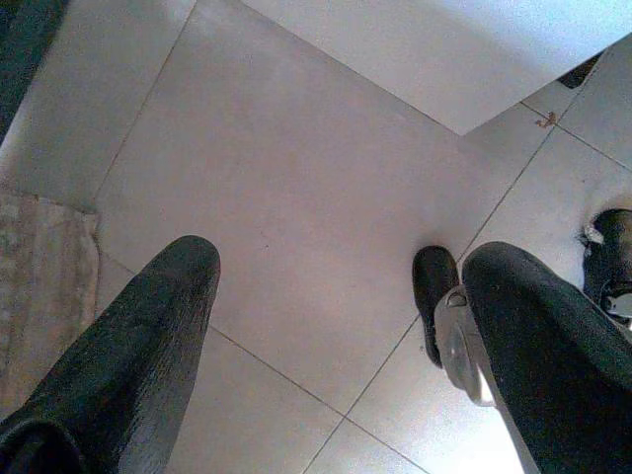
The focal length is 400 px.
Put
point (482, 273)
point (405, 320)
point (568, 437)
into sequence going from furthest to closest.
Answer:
1. point (405, 320)
2. point (482, 273)
3. point (568, 437)

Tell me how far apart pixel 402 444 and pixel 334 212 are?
1.284ft

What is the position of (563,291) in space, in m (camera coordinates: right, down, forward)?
(0.045, 0.010, 0.074)

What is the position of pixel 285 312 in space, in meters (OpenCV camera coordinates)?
(-0.055, 0.124, 0.653)

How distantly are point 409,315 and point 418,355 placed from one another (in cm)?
6.5

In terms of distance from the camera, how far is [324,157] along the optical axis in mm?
629

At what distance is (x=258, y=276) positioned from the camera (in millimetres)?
654

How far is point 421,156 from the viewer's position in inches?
24.01

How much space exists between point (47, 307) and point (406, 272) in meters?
0.601

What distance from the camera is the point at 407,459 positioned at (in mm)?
652

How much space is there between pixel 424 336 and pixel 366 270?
0.137 metres

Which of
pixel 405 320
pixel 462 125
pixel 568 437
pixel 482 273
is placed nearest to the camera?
pixel 568 437

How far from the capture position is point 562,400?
0.221ft

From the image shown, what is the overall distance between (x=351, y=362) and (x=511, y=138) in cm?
42.1

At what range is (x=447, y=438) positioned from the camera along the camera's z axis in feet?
2.097

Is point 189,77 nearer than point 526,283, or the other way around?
point 526,283

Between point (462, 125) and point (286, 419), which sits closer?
point (462, 125)

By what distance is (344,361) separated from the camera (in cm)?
64.8

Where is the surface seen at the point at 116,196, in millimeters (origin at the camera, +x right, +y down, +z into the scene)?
(-346, -68, 681)

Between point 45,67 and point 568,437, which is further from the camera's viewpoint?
point 45,67

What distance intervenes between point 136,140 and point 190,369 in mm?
675

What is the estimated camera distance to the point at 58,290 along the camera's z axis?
67.6cm

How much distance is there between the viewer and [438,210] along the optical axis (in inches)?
24.16
